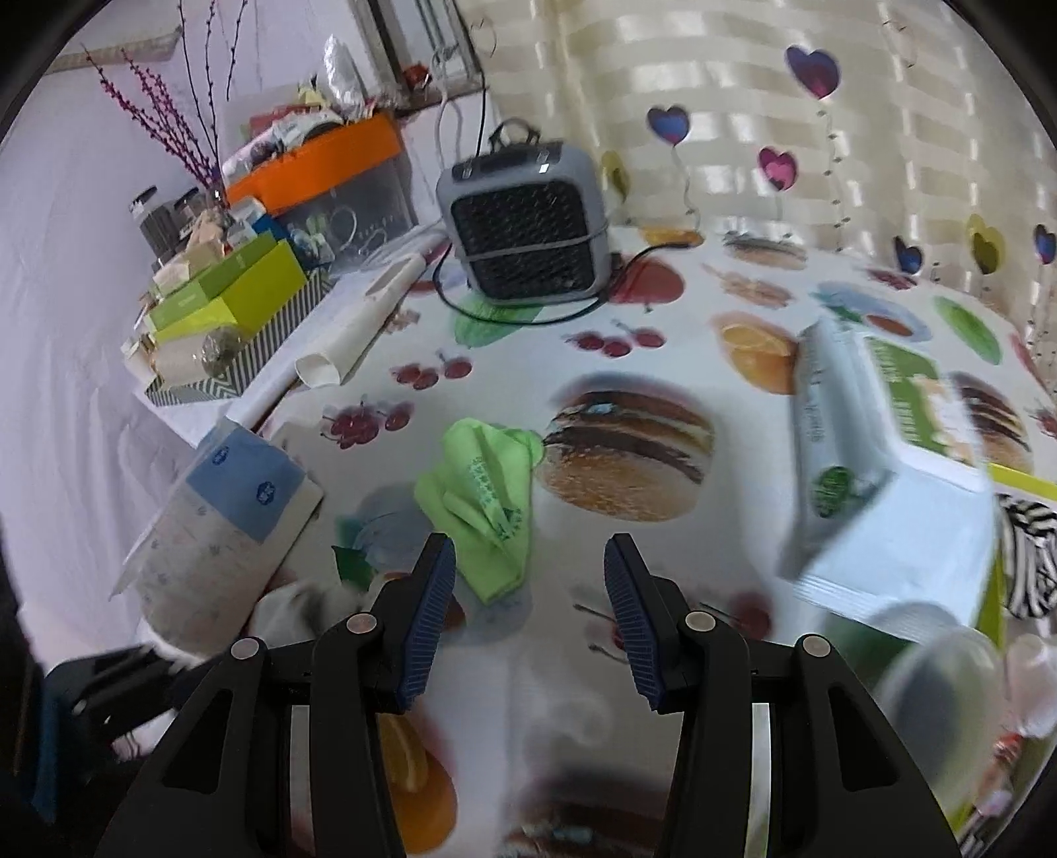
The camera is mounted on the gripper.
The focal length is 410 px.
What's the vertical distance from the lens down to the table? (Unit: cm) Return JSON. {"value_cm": 17.4}
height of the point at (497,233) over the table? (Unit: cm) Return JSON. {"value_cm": 7.6}
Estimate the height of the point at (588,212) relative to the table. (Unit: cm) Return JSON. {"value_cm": 8.1}
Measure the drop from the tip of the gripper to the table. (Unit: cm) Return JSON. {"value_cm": 5.5}
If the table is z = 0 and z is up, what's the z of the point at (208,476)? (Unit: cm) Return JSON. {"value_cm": 7.0}
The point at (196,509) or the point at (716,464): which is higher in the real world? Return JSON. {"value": "point at (196,509)"}
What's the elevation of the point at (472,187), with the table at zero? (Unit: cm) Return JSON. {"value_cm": 11.6}
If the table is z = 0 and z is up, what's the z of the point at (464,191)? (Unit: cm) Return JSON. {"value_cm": 11.4}
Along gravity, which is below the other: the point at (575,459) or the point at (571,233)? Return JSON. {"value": "point at (575,459)"}
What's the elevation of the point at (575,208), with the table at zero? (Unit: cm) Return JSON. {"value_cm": 8.6}
